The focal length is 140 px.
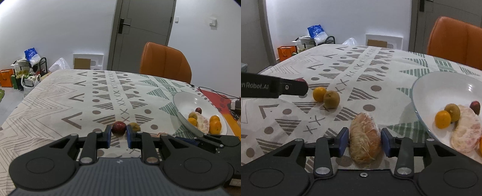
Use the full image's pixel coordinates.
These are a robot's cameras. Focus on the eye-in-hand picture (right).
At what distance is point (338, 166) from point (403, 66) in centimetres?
26.7

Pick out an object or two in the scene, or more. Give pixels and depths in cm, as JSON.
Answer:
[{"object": "white bowl", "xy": [434, 86], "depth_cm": 21.2}, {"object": "brown-green fruit", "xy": [332, 99], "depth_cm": 20.2}]

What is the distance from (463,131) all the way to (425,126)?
2.67 inches

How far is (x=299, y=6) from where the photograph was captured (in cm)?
164.9

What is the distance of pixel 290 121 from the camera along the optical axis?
187 mm

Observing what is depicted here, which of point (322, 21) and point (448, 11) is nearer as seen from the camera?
point (448, 11)

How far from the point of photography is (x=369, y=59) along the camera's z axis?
36.2cm

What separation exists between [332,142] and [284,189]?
5.8 centimetres

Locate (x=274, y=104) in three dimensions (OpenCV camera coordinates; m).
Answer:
(-0.160, 0.013, 0.219)

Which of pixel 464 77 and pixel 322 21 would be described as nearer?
pixel 464 77

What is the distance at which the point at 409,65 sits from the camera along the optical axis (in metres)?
0.329

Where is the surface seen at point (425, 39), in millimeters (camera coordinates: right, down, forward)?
(721, -659, 1348)

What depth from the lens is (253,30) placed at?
1.685 meters

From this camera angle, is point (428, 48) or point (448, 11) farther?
point (448, 11)

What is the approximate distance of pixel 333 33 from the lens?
1.745 m

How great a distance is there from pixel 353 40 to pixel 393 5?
640 mm

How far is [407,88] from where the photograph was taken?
0.791 feet

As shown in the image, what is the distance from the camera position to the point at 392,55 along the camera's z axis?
39.0cm
